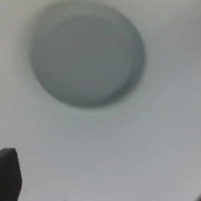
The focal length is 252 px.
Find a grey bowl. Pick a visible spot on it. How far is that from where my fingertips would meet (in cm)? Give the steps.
Where the fingertips would meet: at (117, 162), depth ≈ 11.9 cm
Grey bowl: at (87, 53), depth ≈ 41.3 cm
Forward = object depth - fingertip depth = 41.3 - 11.9 = 29.4 cm
Right of the fingertips ≈ -4.0 cm
Down from the fingertips ≈ -10.8 cm
Straight-line distance = √(forward² + right² + down²) = √(29.4² + (-4.0)² + (-10.8)²) = 31.6 cm
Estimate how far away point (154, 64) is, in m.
0.441
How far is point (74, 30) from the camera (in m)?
0.416
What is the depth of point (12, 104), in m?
0.377
